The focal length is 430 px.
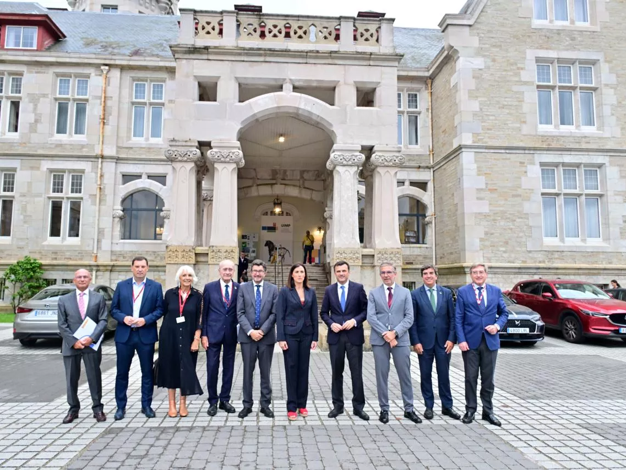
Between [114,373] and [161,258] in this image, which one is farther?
[161,258]

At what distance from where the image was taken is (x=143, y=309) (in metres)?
5.28

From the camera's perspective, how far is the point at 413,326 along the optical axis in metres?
5.63

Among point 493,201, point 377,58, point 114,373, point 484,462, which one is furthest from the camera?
point 493,201

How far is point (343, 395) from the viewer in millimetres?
5712

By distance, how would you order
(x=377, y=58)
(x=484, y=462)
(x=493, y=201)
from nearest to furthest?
(x=484, y=462)
(x=377, y=58)
(x=493, y=201)

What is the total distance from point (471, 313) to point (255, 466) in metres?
3.14

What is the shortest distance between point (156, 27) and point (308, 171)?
1262 centimetres

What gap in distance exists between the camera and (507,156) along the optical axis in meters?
16.6

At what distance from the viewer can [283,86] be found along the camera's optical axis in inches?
437

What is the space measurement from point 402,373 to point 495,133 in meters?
14.0

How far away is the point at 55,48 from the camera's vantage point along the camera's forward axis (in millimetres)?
19289

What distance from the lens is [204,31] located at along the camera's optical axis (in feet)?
35.8

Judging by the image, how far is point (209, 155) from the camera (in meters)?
10.3

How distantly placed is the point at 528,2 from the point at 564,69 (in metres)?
3.01

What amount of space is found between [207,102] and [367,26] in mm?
4665

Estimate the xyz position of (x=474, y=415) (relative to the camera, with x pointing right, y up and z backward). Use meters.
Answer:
(2.03, -2.27, -5.47)

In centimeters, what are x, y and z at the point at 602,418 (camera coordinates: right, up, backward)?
(358, -227, -544)

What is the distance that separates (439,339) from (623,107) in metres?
17.0

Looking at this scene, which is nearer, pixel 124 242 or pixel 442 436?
pixel 442 436

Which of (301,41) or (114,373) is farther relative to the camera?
(301,41)

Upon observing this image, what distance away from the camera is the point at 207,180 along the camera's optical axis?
592 inches

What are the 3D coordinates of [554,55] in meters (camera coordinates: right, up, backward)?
(9.51, 7.07, -17.28)
